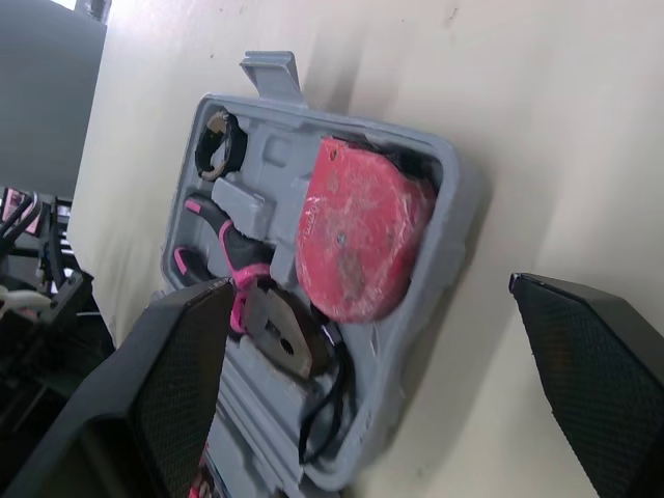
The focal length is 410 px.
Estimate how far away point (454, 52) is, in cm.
13.1
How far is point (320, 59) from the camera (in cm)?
18.7
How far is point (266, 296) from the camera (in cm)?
17.4
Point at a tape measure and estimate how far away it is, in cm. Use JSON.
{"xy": [357, 238], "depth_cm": 12.9}
